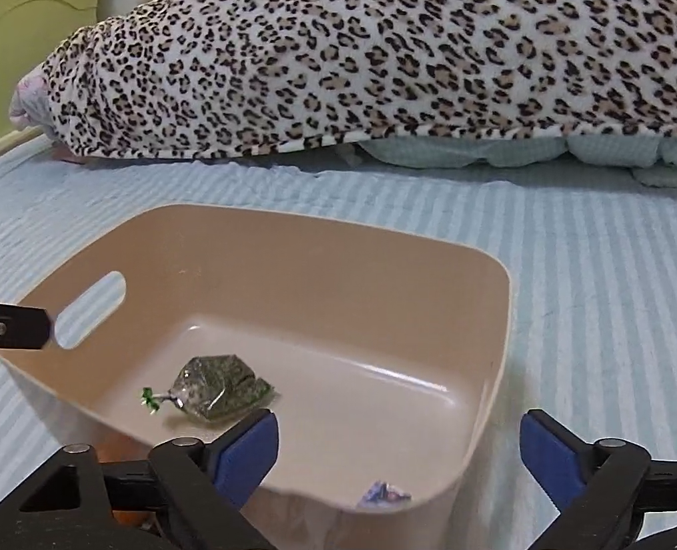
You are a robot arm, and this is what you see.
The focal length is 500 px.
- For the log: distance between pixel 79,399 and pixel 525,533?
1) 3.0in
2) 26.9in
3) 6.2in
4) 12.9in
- 4) 12.9in
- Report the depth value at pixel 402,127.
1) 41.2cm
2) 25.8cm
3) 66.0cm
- 3) 66.0cm
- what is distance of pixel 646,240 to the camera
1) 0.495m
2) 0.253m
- 1) 0.495m
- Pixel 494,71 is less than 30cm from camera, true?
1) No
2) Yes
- 1) No
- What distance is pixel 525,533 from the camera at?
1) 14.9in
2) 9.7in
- 2) 9.7in
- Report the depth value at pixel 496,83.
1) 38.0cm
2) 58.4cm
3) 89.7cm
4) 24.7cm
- 2) 58.4cm
